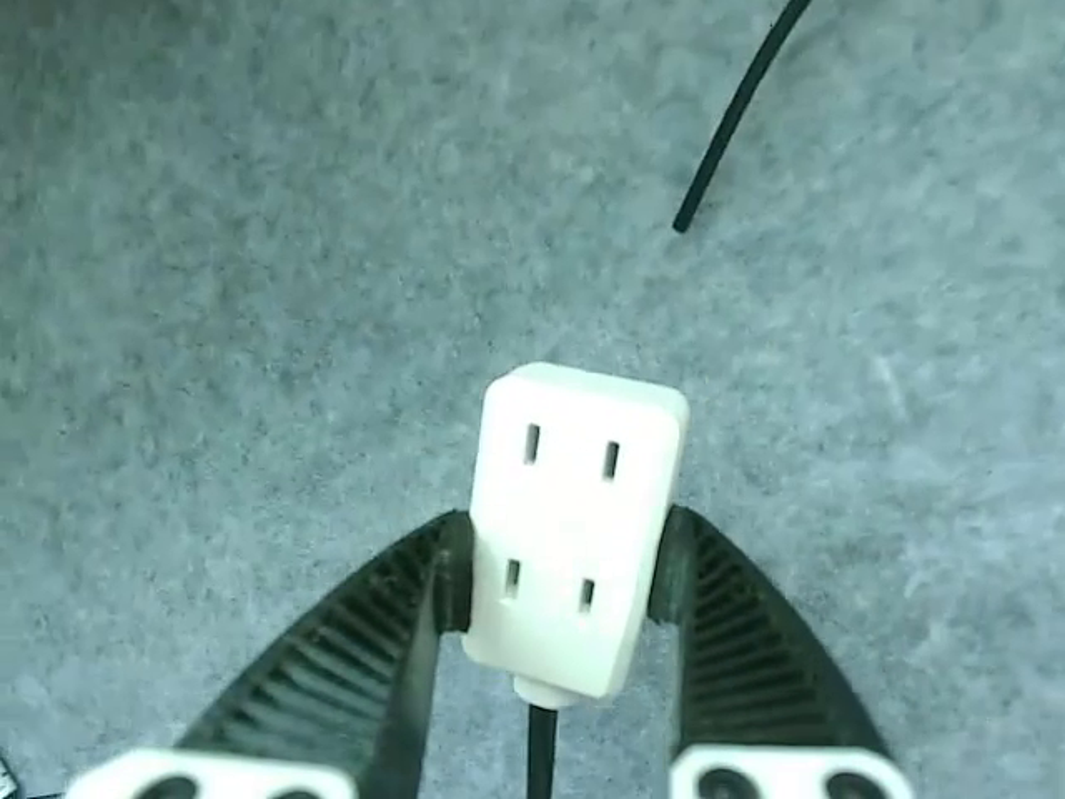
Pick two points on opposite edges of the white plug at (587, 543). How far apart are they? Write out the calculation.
True size ~ 3.0 cm
Opposite edges: (473, 520), (654, 557)
Apparent size = sqrt((654 - 473)**2 + (557 - 520)**2) = 185 px
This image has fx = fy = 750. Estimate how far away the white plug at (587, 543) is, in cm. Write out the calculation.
Distance from the camera = focal length * true size / apparent size = 750 * 3.0 / 185 = 12.2 cm
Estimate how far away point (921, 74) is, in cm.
15.1
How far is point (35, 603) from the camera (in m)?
0.258
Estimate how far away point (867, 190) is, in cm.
15.7
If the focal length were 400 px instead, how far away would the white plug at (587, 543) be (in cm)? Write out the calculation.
Distance from the camera = focal length * true size / apparent size = 400 * 3.0 / 185 = 6.5 cm
